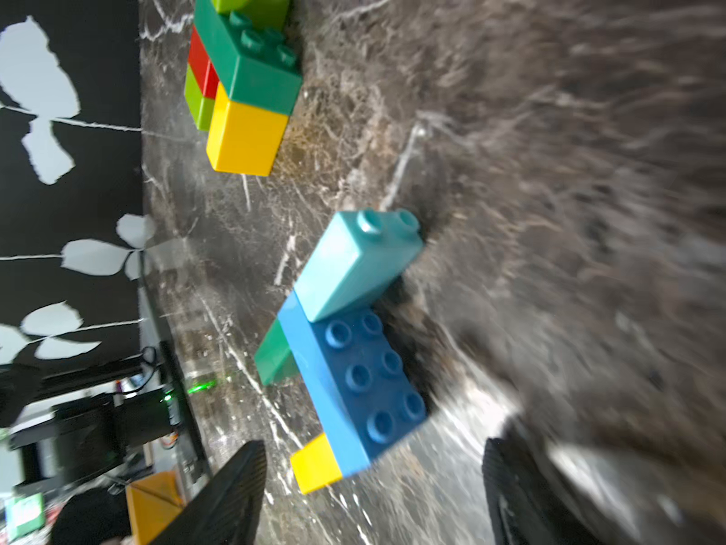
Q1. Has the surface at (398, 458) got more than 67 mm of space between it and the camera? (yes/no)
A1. Yes

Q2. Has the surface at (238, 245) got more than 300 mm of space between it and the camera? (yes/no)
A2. No

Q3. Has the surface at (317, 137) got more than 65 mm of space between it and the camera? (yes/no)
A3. Yes

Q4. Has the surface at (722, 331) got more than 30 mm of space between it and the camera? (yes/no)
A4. Yes

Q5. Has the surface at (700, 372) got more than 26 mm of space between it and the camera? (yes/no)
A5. Yes

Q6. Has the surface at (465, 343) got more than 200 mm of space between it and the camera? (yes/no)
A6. No

